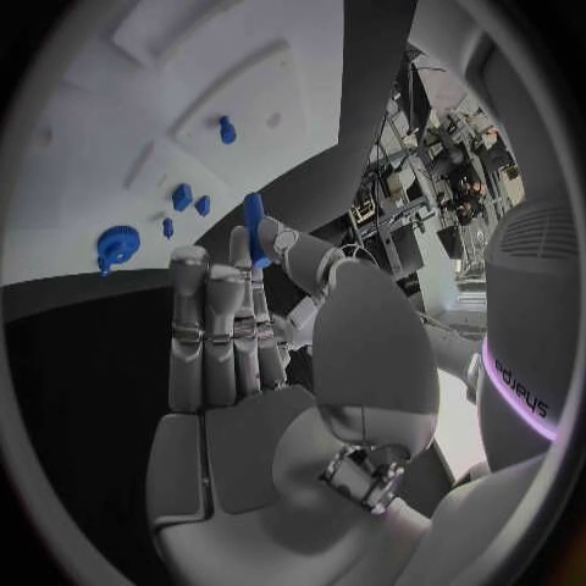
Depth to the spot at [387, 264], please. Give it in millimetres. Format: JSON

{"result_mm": 1163}

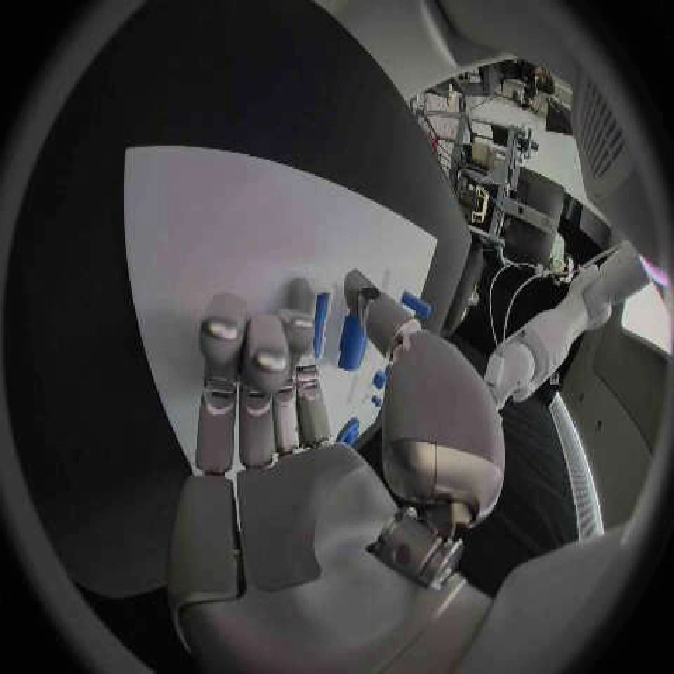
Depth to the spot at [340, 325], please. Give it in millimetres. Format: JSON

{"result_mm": 193}

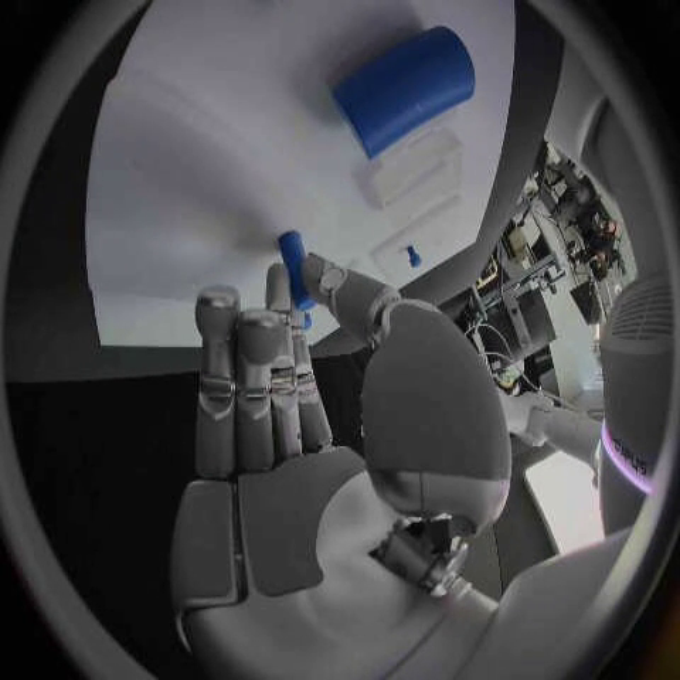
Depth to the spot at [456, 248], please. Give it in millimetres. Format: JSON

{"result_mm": 271}

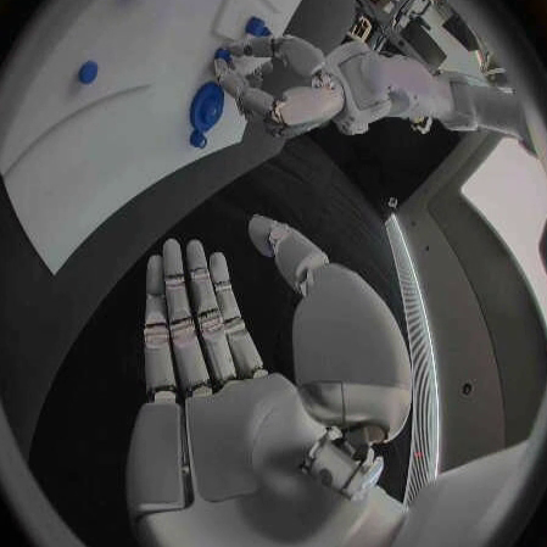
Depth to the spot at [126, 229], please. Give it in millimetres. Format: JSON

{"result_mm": 165}

